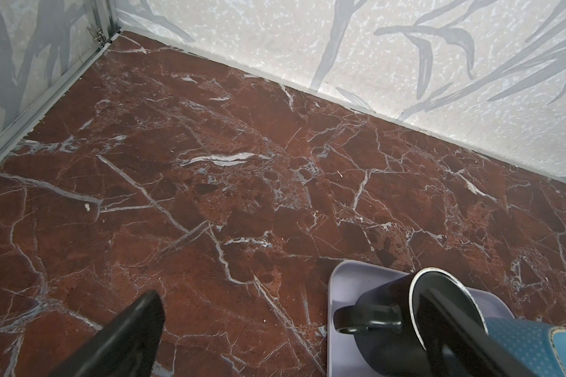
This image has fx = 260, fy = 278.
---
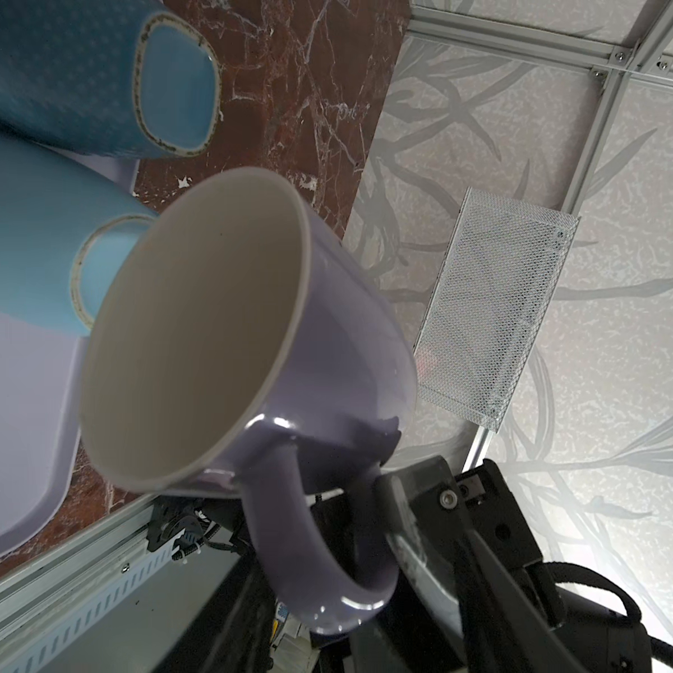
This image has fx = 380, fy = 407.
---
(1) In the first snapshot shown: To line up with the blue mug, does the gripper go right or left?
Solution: Right.
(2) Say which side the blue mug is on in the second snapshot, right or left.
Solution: Left.
